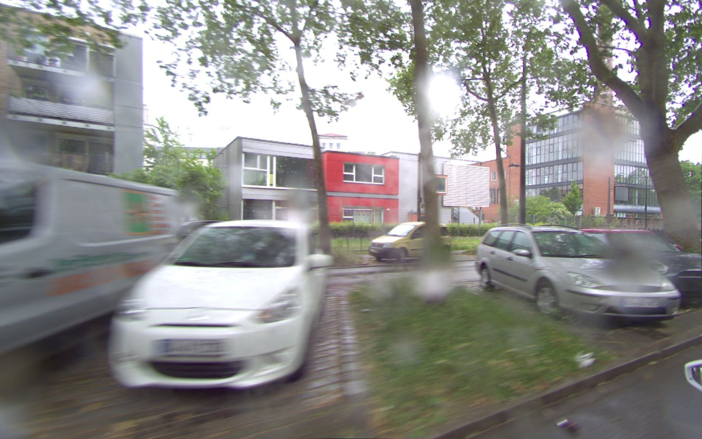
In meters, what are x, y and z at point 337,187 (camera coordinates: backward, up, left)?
(-29.83, 2.74, 1.32)

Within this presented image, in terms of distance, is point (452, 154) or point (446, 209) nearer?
point (452, 154)

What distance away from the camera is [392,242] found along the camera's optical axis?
13635mm

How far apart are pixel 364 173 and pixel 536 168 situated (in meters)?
39.1

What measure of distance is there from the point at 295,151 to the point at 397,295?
82.5 ft

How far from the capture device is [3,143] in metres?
19.8

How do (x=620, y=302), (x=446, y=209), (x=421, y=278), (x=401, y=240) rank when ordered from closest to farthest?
(x=620, y=302) < (x=421, y=278) < (x=401, y=240) < (x=446, y=209)

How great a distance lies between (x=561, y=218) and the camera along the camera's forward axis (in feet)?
126

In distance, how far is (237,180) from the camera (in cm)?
2768

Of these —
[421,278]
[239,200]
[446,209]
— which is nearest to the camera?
[421,278]

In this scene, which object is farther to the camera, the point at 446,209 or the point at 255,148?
the point at 446,209

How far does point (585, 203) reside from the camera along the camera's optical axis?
1941 inches

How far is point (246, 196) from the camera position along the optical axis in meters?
28.1

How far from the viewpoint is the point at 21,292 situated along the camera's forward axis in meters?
2.89

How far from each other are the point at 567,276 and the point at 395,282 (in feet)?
10.5

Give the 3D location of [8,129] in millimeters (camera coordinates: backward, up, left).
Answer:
(-19908, 4937, 19100)

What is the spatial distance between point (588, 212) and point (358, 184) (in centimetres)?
2816

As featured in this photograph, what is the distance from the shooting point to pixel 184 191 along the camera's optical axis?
19795mm

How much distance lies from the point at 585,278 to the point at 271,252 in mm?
4797

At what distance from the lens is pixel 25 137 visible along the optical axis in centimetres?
2029

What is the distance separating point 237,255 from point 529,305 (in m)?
5.55

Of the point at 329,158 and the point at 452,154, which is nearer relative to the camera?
the point at 452,154

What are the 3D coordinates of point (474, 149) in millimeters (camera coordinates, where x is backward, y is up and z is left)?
(-23531, 4592, -7899)
